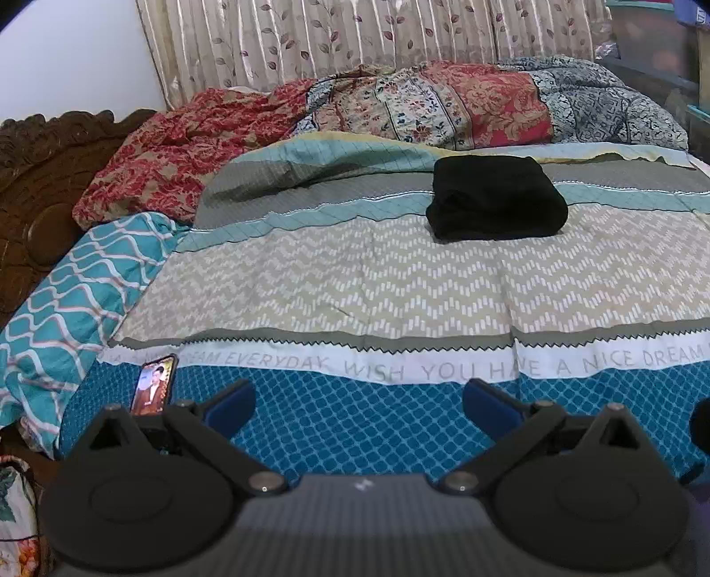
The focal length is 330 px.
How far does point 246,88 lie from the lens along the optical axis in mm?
1023

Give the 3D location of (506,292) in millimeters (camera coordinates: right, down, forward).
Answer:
(163, -16, 358)

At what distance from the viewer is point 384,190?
613 millimetres

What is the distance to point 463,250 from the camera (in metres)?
0.437

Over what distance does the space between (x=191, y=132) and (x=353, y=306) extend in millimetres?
875

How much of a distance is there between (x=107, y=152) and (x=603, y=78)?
1578 millimetres

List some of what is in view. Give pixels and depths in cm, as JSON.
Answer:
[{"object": "phone", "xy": [153, 384], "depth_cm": 37.3}, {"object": "patterned bedspread", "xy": [355, 284], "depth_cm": 41.3}, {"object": "rumpled floral quilt", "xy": [444, 107], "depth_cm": 62.5}, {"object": "black pants", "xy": [497, 198], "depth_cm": 41.8}]

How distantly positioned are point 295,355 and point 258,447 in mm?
113

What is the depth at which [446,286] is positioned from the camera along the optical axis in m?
0.390

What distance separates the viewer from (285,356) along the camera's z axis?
35.6cm

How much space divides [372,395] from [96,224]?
89.4 cm

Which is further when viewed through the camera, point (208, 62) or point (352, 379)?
point (208, 62)

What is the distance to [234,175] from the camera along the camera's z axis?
0.741 metres

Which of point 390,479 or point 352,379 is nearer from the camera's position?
point 390,479

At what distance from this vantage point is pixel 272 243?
0.559 meters

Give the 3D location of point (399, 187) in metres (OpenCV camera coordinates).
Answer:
(0.067, -0.226, 0.604)

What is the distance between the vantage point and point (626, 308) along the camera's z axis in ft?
0.927

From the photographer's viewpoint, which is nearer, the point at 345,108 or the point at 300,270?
the point at 300,270
